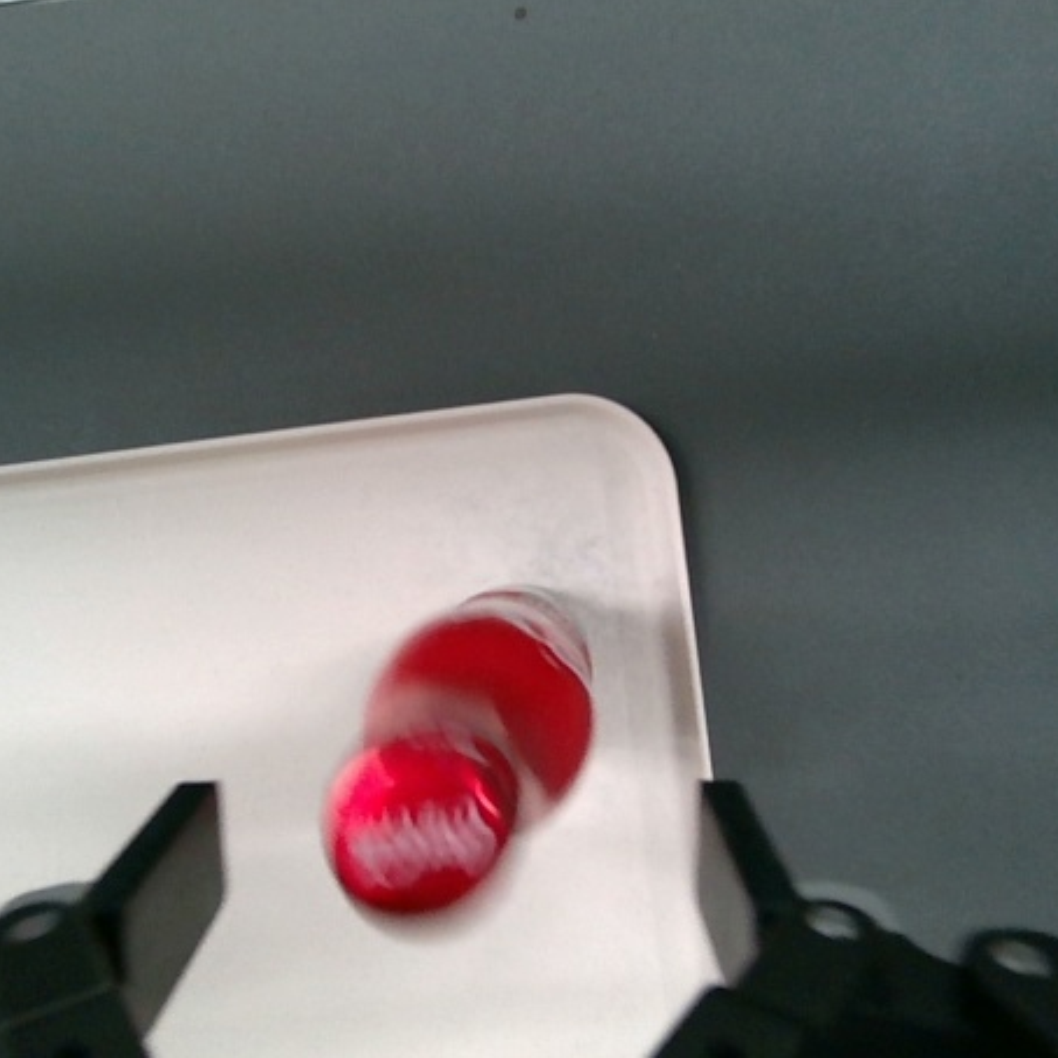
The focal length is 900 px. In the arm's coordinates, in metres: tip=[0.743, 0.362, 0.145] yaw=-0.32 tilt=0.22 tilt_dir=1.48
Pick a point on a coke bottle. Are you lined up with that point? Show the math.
Coke bottle: at (488, 690)
Spot straight below the gripper: (448, 808)
Offset right in the picture: about 0.005 m
Offset up in the picture: about 0.016 m
Picture right, in the arm's axes = (cos(yaw), sin(yaw)) = (cos(-0.32), sin(-0.32)) = (0.949, -0.315)
Picture up, in the arm's axes = (-sin(yaw), cos(yaw)) = (0.315, 0.949)
Move = offset right * picture right + offset up * picture up = 0.005 * (0.949, -0.315) + 0.016 * (0.315, 0.949) = (0.010, 0.014) m
Target = tip + move = (0.743, 0.362) + (0.010, 0.014) = (0.753, 0.376) m
Distance to move = sqrt(0.010^2 + 0.014^2) = 0.017 m
Lined up (within 0.02 m)? 0.017 < 0.02, so yes
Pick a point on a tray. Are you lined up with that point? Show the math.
Tray: at (101, 618)
Spot straight below the gripper: (448, 808)
Offset right in the picture: about -0.140 m
Offset up in the picture: about 0.028 m
Picture right, in the arm's axes = (cos(yaw), sin(yaw)) = (cos(-0.32), sin(-0.32)) = (0.949, -0.315)
Picture up, in the arm's axes = (-sin(yaw), cos(yaw)) = (0.315, 0.949)
Move = offset right * picture right + offset up * picture up = -0.140 * (0.949, -0.315) + 0.028 * (0.315, 0.949) = (-0.124, 0.071) m
Target = tip + move = (0.743, 0.362) + (-0.124, 0.071) = (0.619, 0.433) m
Distance to move = sqrt((-0.124)^2 + 0.071^2) = 0.143 m
Lined up (within 0.02 m)? 0.143 >= 0.02, so no
